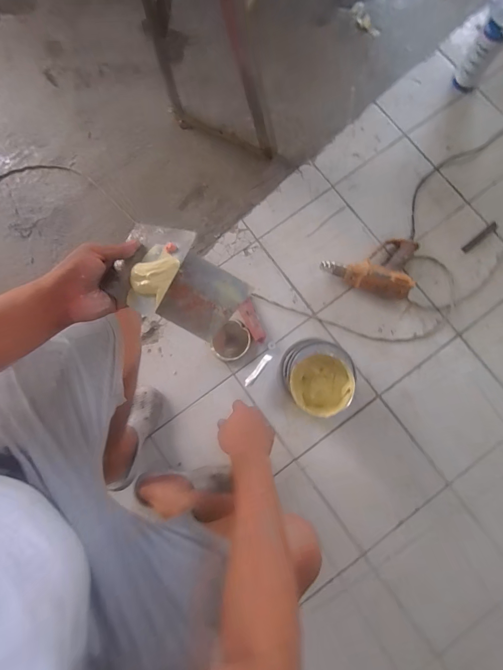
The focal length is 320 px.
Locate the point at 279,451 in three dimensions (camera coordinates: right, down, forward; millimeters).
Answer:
(82, 340, 947)

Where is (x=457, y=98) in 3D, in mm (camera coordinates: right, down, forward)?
(717, -822, 1095)

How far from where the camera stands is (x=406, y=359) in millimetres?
944

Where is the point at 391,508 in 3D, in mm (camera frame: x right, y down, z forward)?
(407, 501, 925)

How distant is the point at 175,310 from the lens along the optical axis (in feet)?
1.408

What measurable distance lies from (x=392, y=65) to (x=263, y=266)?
34.91 inches

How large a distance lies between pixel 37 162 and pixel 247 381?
1052mm

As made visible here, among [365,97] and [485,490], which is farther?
[365,97]

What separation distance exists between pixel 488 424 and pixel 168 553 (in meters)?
0.924

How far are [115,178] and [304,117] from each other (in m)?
0.684

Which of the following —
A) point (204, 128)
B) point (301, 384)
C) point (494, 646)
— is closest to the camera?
point (301, 384)

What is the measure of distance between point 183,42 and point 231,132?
1.438 feet

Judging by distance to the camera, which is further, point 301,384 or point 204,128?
point 204,128

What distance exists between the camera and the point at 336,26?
1.174 metres

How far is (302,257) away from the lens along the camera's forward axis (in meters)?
1.005

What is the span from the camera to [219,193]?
1064mm

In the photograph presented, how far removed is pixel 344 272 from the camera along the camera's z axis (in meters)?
0.953

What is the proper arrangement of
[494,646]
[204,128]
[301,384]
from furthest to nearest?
[204,128] → [494,646] → [301,384]

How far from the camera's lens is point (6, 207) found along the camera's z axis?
1120 millimetres

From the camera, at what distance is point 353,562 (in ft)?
2.898

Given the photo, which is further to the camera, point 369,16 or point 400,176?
point 369,16

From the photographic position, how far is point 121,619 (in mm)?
405
